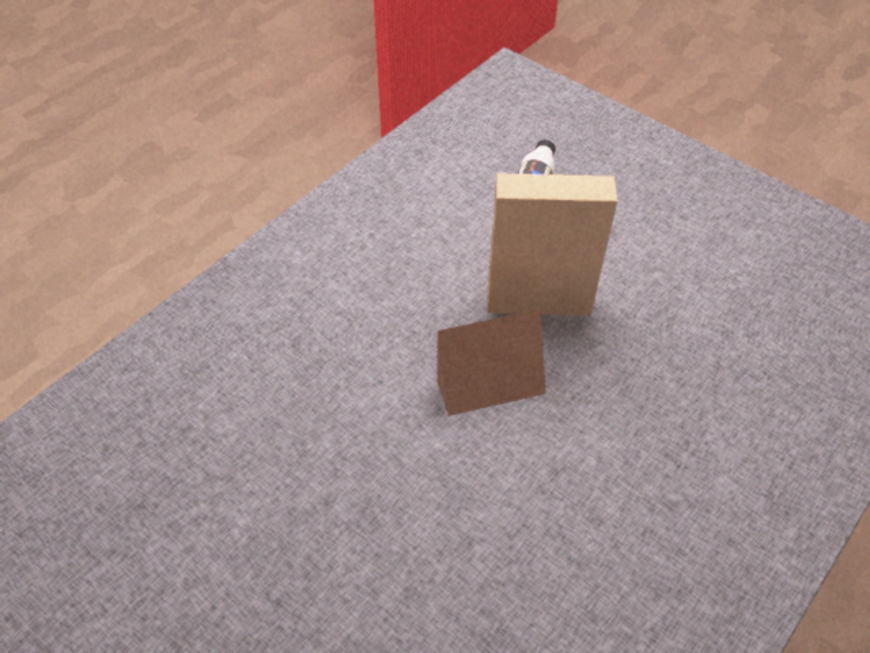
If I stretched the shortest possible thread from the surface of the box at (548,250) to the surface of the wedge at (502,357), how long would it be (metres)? 0.07
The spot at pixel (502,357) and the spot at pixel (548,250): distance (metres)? 0.14
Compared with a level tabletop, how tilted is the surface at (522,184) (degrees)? 0
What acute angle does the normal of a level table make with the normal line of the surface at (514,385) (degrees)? 63
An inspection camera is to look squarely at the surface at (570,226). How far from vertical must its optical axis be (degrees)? 90
